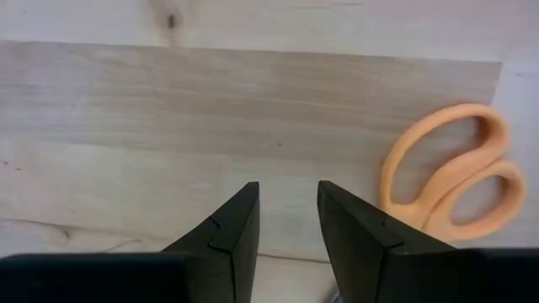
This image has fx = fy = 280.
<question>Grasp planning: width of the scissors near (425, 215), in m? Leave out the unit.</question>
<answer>0.056</answer>
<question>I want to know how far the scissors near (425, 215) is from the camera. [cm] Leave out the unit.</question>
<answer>13.1</answer>
